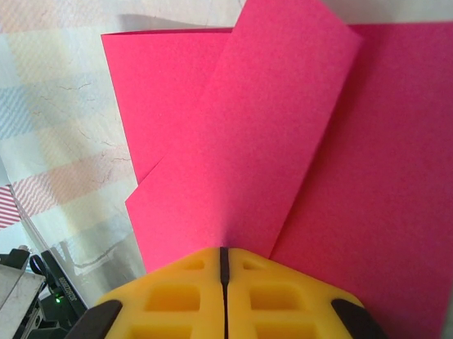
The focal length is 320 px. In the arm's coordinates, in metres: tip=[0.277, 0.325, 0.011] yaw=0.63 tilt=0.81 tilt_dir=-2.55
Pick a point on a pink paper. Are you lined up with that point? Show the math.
Pink paper: pixel (223, 187)
Where the gripper would land if it went straight down: (230, 261)
Offset right in the picture ≈ 0.000 m
Offset up in the picture ≈ 0.027 m
Picture right, in the arm's axes = (cos(yaw), sin(yaw)) = (cos(0.63), sin(0.63)) = (0.808, 0.589)
Picture up, in the arm's axes = (-sin(yaw), cos(yaw)) = (-0.589, 0.808)
Move = offset right × picture right + offset up × picture up = 0.000 × (0.808, 0.589) + 0.027 × (-0.589, 0.808) = (-0.016, 0.022) m
Goal = tip + move = (0.277, 0.325) + (-0.016, 0.022) = (0.261, 0.347) m
Length of the move = √((-0.016)² + 0.022²) = 0.027 m
Lined up (within 0.02 m)? 0.027 ≥ 0.02, so no
